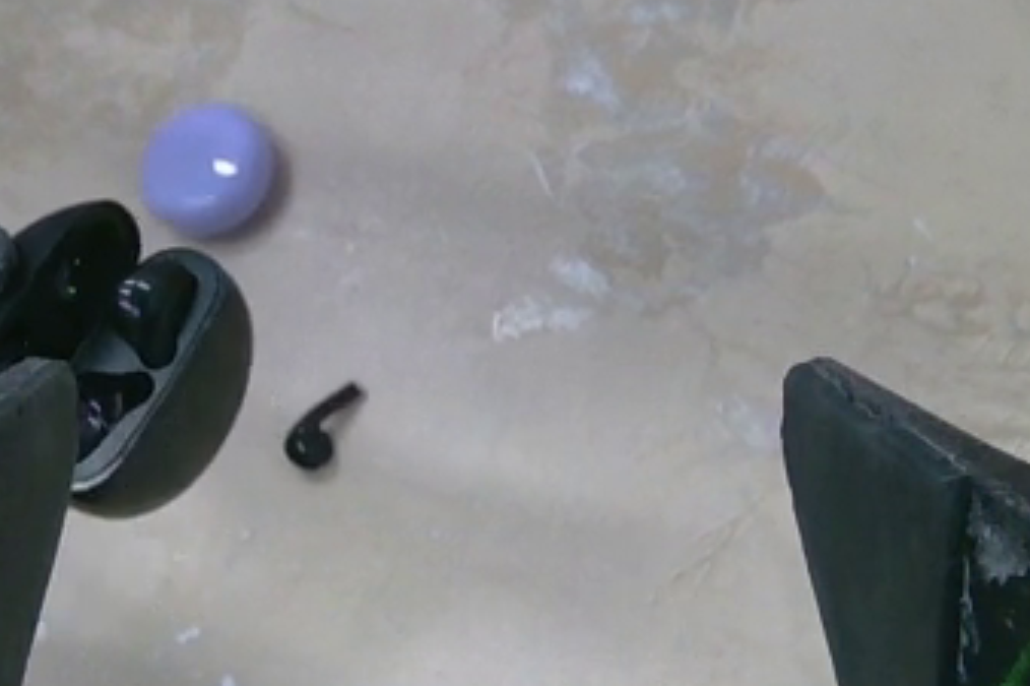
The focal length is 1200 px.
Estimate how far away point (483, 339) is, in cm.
39.7
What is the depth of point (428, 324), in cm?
40.4
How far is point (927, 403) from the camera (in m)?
0.356
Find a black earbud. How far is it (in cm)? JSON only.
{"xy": [156, 297], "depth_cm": 21.3}
